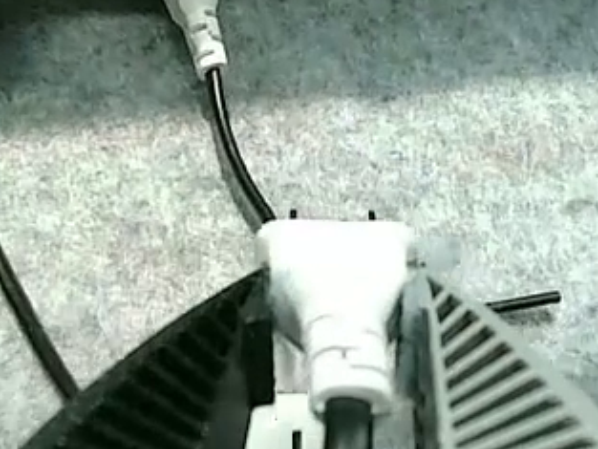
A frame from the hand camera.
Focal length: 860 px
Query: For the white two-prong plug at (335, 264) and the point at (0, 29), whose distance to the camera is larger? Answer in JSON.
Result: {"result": "point at (0, 29)"}
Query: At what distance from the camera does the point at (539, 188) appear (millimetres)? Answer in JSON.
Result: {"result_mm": 265}
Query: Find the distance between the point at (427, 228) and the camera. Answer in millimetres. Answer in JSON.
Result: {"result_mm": 245}
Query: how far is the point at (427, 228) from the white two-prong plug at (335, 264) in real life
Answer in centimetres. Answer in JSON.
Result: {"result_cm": 11.7}
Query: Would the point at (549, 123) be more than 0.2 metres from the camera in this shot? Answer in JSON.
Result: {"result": true}
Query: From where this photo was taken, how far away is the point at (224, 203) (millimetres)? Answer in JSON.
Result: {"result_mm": 227}
